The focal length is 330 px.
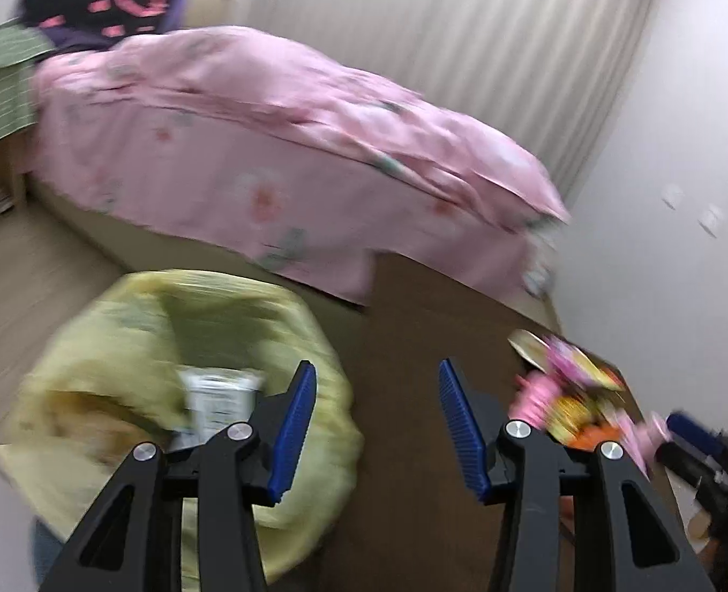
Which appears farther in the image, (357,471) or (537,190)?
(537,190)

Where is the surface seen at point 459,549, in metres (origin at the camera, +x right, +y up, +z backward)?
(0.060, -0.165, -0.160)

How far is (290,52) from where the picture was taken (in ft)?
1.53

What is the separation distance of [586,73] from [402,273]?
228.2cm

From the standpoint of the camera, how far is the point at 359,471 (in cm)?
20.1

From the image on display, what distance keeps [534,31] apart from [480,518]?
2.47 metres

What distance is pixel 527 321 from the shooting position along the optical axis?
0.46m

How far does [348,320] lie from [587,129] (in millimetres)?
2176

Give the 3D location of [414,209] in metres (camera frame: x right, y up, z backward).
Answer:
(0.079, 0.137, -0.506)

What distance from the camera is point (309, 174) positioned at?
1.708ft

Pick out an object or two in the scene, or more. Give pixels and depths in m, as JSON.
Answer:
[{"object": "white packet", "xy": [220, 395], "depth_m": 0.284}, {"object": "pink floral cover", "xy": [271, 135], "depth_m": 0.501}, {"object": "brown table", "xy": [422, 334], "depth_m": 0.324}, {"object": "yellow-green trash bag", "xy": [181, 370], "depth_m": 0.282}]

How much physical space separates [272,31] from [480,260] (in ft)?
8.29

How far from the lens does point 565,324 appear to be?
4.812ft

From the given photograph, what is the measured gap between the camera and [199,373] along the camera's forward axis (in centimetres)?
29.2

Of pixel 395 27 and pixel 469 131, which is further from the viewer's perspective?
pixel 395 27

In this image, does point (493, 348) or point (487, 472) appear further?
point (493, 348)

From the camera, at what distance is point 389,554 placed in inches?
5.79

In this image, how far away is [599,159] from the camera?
5.277ft
